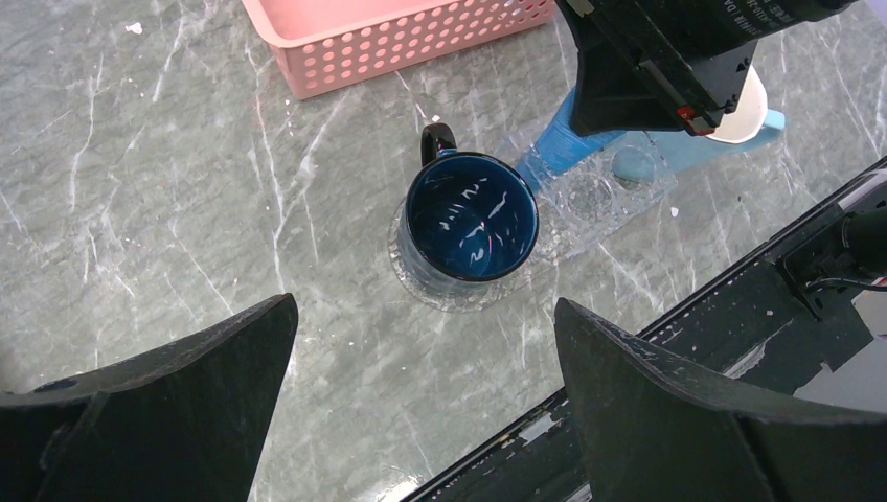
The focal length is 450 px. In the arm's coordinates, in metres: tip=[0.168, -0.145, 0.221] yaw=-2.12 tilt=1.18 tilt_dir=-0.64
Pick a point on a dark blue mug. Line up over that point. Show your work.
Dark blue mug: pixel (470, 220)
Where the gripper would land: (375, 350)
Offset right in the image ≈ 0.068 m
Offset up in the image ≈ 0.102 m
Image right, in the arm's axes = (cos(yaw), sin(yaw)) = (cos(-2.12), sin(-2.12)) = (-0.522, -0.853)
Image up, in the arm's axes = (-sin(yaw), cos(yaw)) = (0.853, -0.522)
Move = offset right × image right + offset up × image up = 0.068 × (-0.522, -0.853) + 0.102 × (0.853, -0.522) = (0.052, -0.111) m
Goal = tip + move = (0.168, -0.145) + (0.052, -0.111) = (0.220, -0.256) m
Distance to move = √(0.052² + (-0.111)²) = 0.123 m
Lined up to begin with (within 0.02 m)? 0.123 ≥ 0.02, so no
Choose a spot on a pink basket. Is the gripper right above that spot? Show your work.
Pink basket: pixel (343, 41)
Where the gripper would land: (375, 350)
Offset right in the image ≈ -0.041 m
Offset up in the image ≈ 0.212 m
Image right, in the arm's axes = (cos(yaw), sin(yaw)) = (cos(-2.12), sin(-2.12)) = (-0.522, -0.853)
Image up, in the arm's axes = (-sin(yaw), cos(yaw)) = (0.853, -0.522)
Move = offset right × image right + offset up × image up = -0.041 × (-0.522, -0.853) + 0.212 × (0.853, -0.522) = (0.202, -0.076) m
Goal = tip + move = (0.168, -0.145) + (0.202, -0.076) = (0.370, -0.221) m
Distance to move = √(0.202² + (-0.076)²) = 0.216 m
Lined up (within 0.02 m)? 0.216 ≥ 0.02, so no
